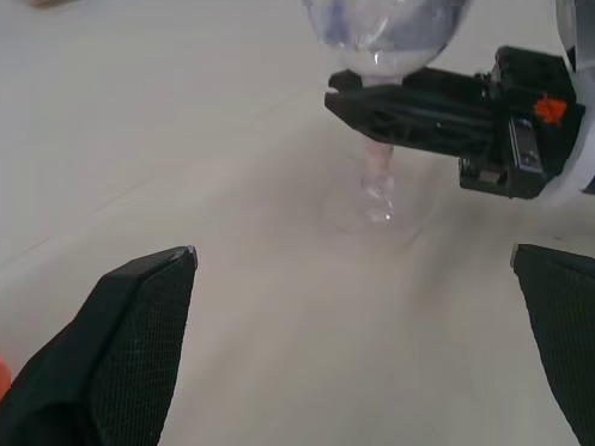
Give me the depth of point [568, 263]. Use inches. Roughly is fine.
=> About 3 in
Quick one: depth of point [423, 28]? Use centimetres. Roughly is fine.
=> About 17 cm
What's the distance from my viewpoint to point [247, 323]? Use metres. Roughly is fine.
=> About 0.23 m
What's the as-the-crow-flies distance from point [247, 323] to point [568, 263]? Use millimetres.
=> About 174 mm
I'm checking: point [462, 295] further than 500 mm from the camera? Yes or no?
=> No
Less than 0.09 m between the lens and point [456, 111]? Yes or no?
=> No
